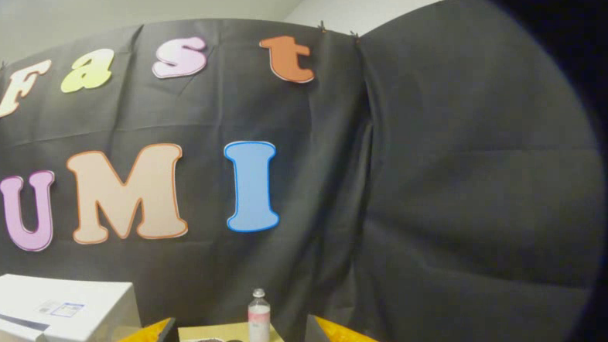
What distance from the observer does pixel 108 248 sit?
54.0cm

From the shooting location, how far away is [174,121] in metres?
0.704

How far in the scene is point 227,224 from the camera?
2.313 ft

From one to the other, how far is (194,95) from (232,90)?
0.428 feet

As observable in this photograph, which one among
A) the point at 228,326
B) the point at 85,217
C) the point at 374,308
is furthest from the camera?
the point at 374,308

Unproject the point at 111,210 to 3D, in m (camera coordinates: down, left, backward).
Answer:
(0.113, 0.569, -0.567)

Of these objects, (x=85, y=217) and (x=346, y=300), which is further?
(x=346, y=300)

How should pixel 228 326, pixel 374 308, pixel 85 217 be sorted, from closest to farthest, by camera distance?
pixel 85 217
pixel 228 326
pixel 374 308

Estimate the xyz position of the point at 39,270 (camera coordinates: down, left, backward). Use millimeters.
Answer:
(328, 852, -392)

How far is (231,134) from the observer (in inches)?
30.05

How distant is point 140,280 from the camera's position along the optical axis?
55.8 centimetres

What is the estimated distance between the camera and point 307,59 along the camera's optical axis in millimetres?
938

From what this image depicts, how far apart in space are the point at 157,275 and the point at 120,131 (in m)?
0.545

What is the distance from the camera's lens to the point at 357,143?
902 mm

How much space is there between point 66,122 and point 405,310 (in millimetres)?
1348

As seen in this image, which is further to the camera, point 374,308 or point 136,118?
point 374,308

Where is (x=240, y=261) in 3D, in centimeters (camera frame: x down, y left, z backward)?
(31.8, 19.3, -70.7)

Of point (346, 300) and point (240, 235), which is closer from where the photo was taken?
point (240, 235)

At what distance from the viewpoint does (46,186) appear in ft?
1.564

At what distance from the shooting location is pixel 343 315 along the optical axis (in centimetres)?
79.5

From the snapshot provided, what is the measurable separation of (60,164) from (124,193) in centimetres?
28.6

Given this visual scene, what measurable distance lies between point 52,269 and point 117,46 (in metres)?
1.016

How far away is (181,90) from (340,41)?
73.6 cm
